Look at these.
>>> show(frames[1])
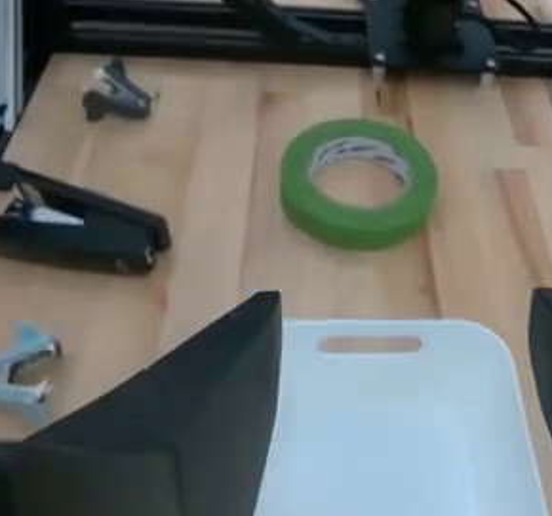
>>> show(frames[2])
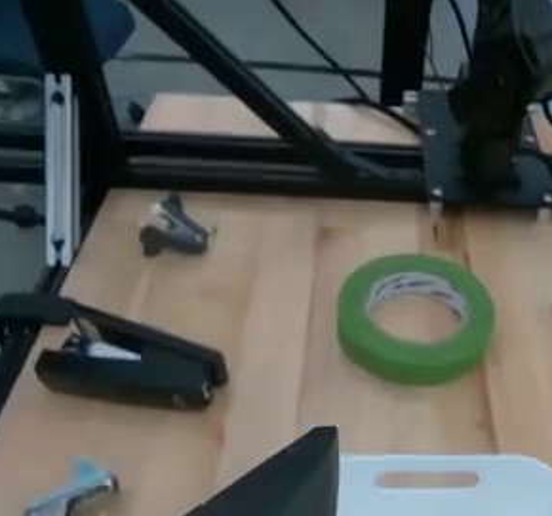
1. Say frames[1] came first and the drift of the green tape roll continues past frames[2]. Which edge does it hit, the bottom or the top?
the bottom
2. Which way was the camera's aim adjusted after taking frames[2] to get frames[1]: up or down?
down
